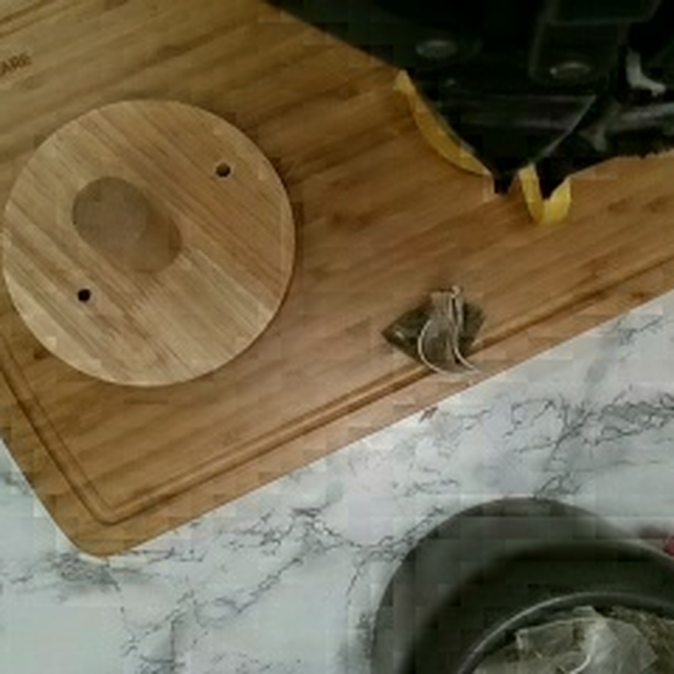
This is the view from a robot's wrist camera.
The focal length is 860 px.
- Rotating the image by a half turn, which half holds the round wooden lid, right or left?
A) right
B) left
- A
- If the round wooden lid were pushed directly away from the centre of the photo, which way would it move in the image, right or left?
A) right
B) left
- B
